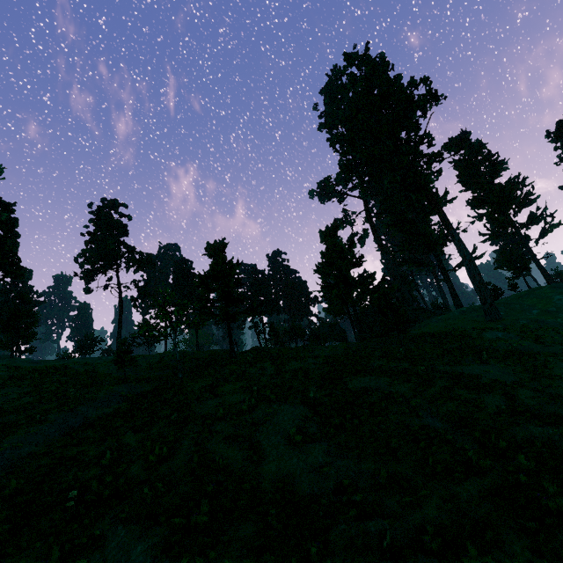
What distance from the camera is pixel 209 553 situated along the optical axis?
6336 mm

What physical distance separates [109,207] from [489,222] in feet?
248

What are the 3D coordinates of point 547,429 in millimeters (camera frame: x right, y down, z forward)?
(9468, 5274, 10016)

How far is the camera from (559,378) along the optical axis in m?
17.1

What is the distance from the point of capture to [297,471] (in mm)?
9008

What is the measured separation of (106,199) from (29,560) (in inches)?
2458

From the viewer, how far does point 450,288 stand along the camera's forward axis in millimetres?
56375

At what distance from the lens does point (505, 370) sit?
1878 cm

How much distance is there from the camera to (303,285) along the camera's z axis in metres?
71.4

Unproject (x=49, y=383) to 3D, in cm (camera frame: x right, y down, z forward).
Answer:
(-1887, 834, 2292)

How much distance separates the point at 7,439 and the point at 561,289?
59.6 m

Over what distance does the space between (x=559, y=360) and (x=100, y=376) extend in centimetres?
3607

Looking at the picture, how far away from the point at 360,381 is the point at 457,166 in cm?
6715

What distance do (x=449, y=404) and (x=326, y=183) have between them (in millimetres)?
57150

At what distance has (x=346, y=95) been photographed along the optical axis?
65.0m

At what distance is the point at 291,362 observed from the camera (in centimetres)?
2092

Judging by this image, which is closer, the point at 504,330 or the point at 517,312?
the point at 504,330

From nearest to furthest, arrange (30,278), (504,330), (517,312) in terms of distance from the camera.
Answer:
(504,330) → (517,312) → (30,278)

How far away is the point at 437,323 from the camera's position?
37875 millimetres

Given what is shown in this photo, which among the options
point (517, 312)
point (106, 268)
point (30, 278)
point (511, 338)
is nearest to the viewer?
point (511, 338)

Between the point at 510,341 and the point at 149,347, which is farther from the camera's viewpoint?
the point at 149,347

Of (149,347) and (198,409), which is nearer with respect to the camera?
(198,409)

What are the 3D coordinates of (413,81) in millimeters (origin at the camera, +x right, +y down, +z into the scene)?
(19899, -30281, 42594)
